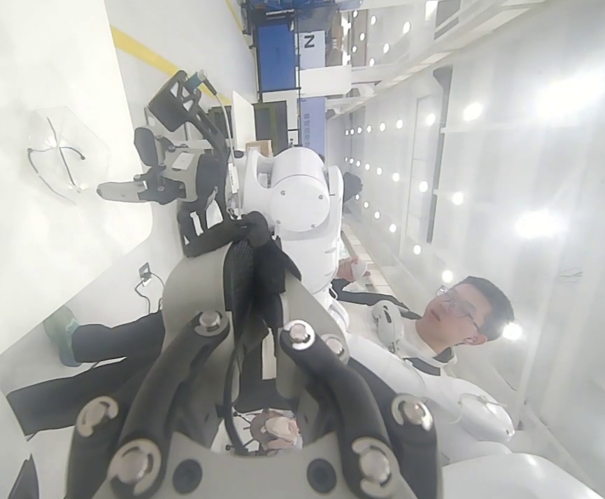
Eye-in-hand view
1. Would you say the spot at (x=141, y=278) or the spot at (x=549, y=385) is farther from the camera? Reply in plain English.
Comparing how far the spot at (x=141, y=278) and the spot at (x=549, y=385) are from the camera, the farther is the spot at (x=549, y=385).
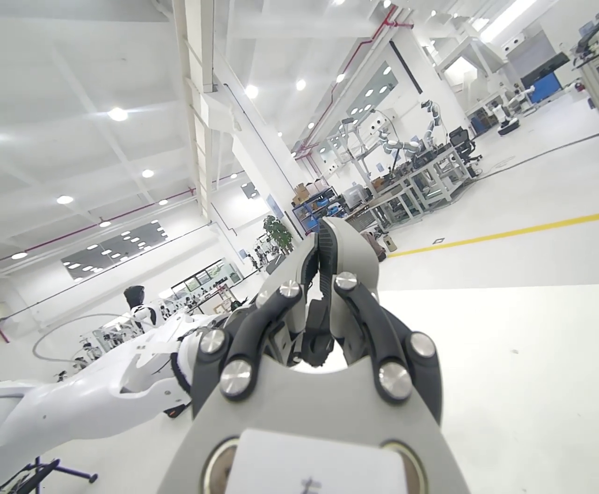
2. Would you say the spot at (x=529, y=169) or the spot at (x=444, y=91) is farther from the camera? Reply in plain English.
Comparing how far the spot at (x=529, y=169) and the spot at (x=444, y=91) are from the camera, the farther is the spot at (x=444, y=91).
